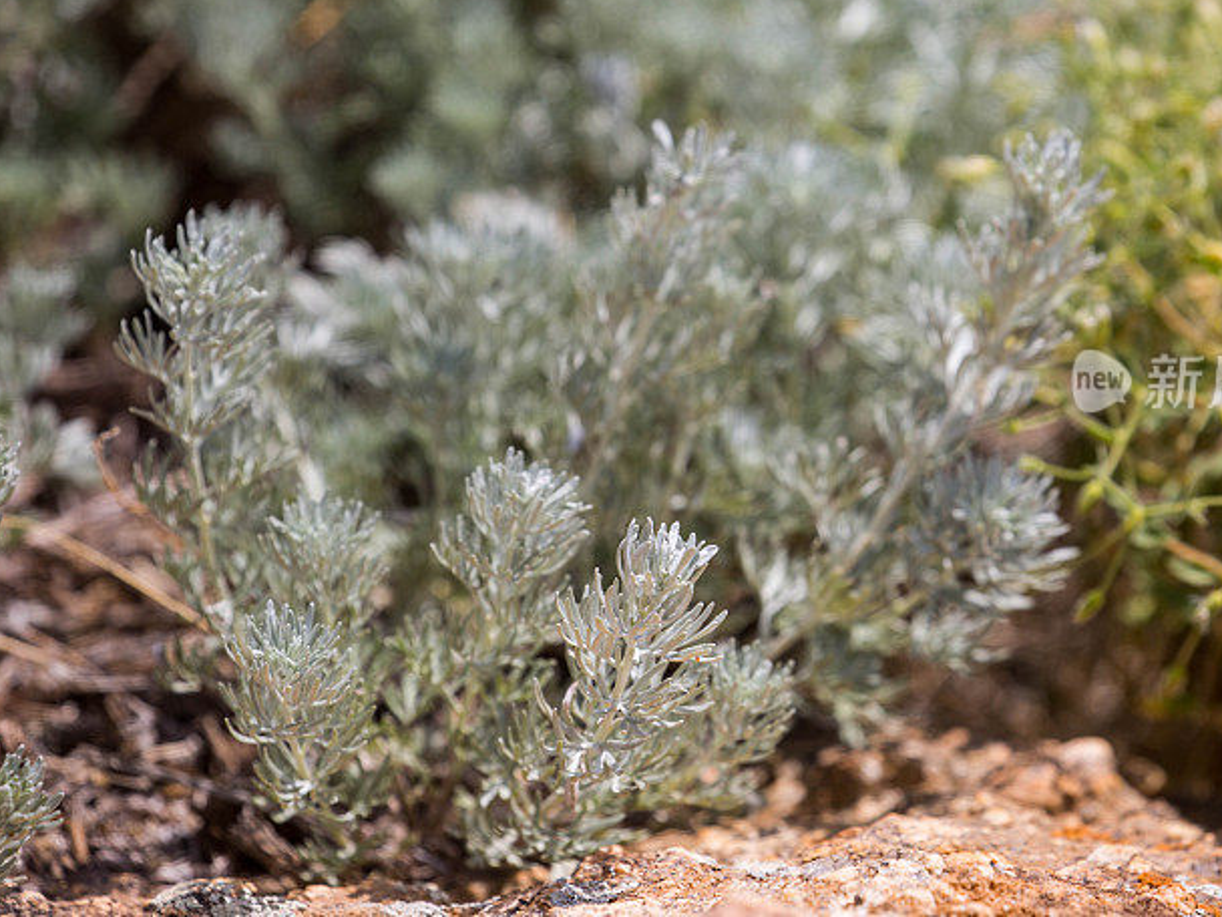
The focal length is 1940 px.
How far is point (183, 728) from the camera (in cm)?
57.2
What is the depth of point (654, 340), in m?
0.515
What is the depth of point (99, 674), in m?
0.580
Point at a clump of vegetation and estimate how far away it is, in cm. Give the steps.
Position in the image: (579, 425)
Opposite edges: (193, 594), (1062, 336)
Apparent size = √((1062 − 193)² + (594 − 336)²) = 906 px
True size ≈ 24.0 cm
Distance = focal length × true size / apparent size = 1940 × 24.0 / 906 = 51.4 cm
